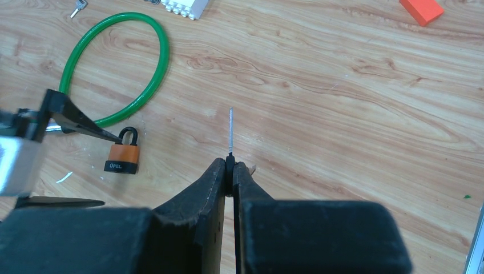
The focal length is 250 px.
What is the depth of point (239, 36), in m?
0.38
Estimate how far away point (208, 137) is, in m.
0.36
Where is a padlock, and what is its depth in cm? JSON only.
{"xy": [121, 162], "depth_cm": 35.6}
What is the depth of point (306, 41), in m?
0.36
